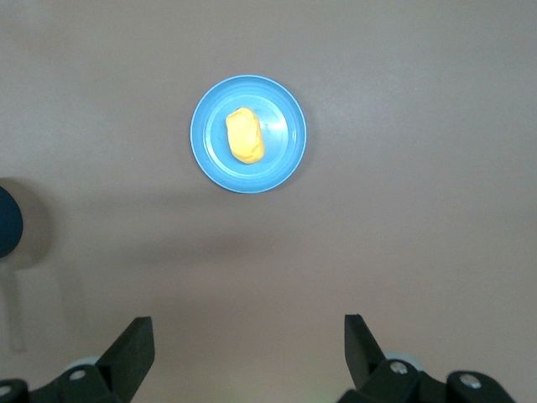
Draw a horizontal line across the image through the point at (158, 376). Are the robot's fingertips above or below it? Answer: above
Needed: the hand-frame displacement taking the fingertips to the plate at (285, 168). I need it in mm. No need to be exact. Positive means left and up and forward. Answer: (-41, 72, 416)
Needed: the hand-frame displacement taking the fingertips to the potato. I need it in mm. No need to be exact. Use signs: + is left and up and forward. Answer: (26, 124, 376)
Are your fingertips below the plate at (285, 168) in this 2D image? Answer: yes
